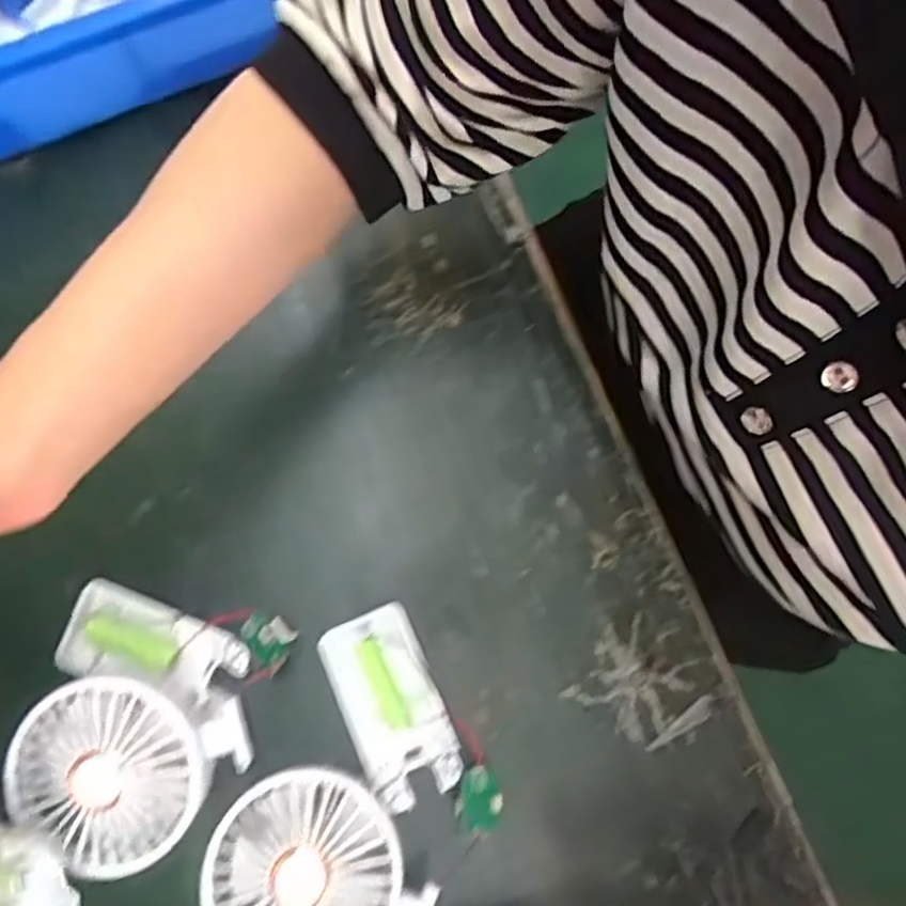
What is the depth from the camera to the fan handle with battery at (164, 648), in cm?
37.4
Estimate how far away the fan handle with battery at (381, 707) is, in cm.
37.6
